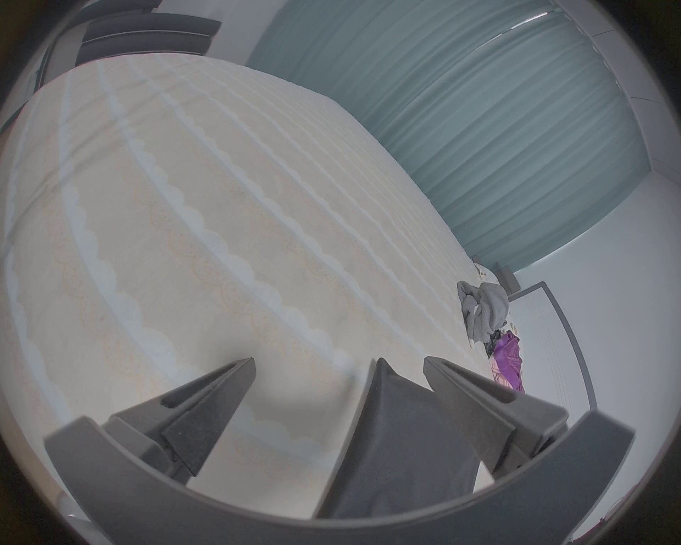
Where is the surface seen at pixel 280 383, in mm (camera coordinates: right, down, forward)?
(-40, 75, 110)

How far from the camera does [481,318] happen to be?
1.254 feet

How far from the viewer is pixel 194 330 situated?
0.298 feet

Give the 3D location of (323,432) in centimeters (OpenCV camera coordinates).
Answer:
(-1.2, 11.7, 10.8)

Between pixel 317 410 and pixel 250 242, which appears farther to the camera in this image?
pixel 250 242

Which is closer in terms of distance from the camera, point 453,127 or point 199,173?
point 199,173

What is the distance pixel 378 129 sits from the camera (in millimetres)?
1169

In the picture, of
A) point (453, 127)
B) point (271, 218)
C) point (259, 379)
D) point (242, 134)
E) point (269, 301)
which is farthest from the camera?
point (453, 127)

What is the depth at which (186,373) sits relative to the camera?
7.7cm

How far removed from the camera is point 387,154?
0.897 meters

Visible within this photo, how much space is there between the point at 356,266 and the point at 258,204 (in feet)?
0.423

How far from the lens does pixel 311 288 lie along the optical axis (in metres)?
0.164

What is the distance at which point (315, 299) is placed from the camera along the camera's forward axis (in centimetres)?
16.1

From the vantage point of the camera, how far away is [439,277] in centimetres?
41.4

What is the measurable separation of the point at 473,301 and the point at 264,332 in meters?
0.545

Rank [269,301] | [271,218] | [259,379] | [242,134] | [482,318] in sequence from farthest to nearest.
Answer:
[482,318]
[242,134]
[271,218]
[269,301]
[259,379]

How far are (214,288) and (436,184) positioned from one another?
5.175 ft

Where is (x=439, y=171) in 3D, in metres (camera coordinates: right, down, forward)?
(0.756, -0.768, 1.186)

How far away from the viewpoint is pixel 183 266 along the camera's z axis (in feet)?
0.331

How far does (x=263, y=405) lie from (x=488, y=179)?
1697mm

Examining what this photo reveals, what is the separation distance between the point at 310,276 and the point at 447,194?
152.9 cm

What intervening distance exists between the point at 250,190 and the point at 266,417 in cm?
19.5

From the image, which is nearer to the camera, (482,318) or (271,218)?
(271,218)
